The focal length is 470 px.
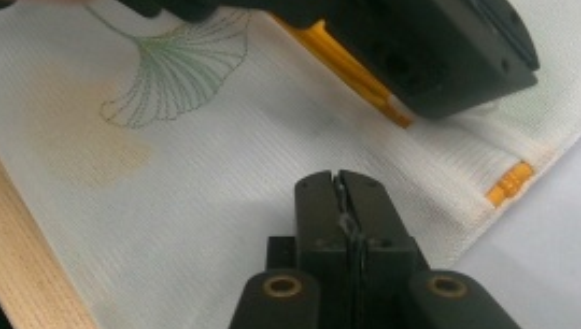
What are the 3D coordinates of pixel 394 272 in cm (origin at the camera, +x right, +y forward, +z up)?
(1.5, 6.5, -1.5)

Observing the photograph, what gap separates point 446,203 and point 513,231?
0.052ft

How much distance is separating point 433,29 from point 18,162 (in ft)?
0.40

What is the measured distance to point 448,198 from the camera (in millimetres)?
106

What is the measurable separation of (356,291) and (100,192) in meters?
0.09

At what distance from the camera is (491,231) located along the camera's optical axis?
104 millimetres

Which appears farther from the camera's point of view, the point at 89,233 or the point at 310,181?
the point at 89,233

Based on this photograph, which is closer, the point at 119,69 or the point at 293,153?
the point at 293,153

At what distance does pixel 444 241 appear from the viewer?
10.4 cm

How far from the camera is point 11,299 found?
144mm

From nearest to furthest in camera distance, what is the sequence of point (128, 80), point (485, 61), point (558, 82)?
point (485, 61) < point (558, 82) < point (128, 80)

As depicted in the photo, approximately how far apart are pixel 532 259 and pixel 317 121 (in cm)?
6.0

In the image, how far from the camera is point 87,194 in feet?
0.43

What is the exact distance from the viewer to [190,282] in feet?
0.38

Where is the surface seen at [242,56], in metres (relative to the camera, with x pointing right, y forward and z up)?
(-0.014, 0.136, 0.031)

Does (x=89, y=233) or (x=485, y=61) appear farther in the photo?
(x=89, y=233)

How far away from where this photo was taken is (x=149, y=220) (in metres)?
0.12

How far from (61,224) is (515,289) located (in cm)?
11.7

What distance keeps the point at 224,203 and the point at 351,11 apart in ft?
0.19

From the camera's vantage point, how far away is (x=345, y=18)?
9.1 centimetres

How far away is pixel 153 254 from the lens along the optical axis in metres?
0.12

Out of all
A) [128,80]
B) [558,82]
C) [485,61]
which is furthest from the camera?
[128,80]

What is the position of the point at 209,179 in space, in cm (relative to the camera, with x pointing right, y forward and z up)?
(-2.1, 12.3, -0.4)
